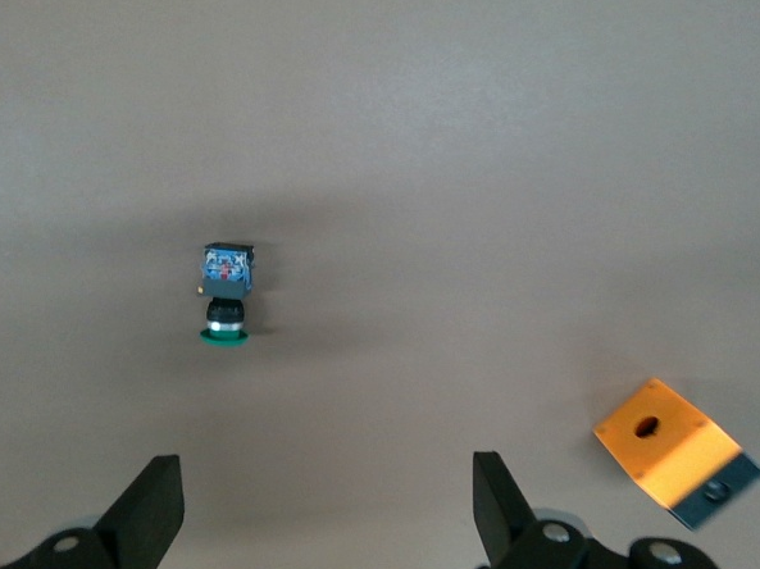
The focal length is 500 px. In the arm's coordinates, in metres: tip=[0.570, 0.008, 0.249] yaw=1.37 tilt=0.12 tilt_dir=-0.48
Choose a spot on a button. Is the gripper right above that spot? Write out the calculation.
Button: pixel (226, 291)
Going straight down, the gripper lands at: (354, 284)
Offset right in the image ≈ -0.097 m
Offset up in the image ≈ 0.002 m
Image right, in the arm's axes = (cos(yaw), sin(yaw)) = (cos(1.37), sin(1.37)) = (0.199, 0.980)
Image up, in the arm's axes = (-sin(yaw), cos(yaw)) = (-0.980, 0.199)
Move = offset right × image right + offset up × image up = -0.097 × (0.199, 0.980) + 0.002 × (-0.980, 0.199) = (-0.021, -0.095) m
Target = tip + move = (0.570, 0.008) + (-0.021, -0.095) = (0.549, -0.087) m
Length of the move = √((-0.021)² + (-0.095)²) = 0.097 m
Lined up (within 0.02 m)? 0.097 ≥ 0.02, so no
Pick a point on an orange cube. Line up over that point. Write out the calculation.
Orange cube: pixel (674, 455)
Going straight down, the gripper lands at: (354, 284)
Offset right in the image ≈ 0.237 m
Offset up in the image ≈ -0.114 m
Image right, in the arm's axes = (cos(yaw), sin(yaw)) = (cos(1.37), sin(1.37)) = (0.199, 0.980)
Image up, in the arm's axes = (-sin(yaw), cos(yaw)) = (-0.980, 0.199)
Move = offset right × image right + offset up × image up = 0.237 × (0.199, 0.980) + (-0.114) × (-0.980, 0.199) = (0.159, 0.210) m
Target = tip + move = (0.570, 0.008) + (0.159, 0.210) = (0.729, 0.218) m
Length of the move = √(0.159² + 0.210²) = 0.263 m
Already lined up (within 0.02 m)? 0.263 ≥ 0.02, so no
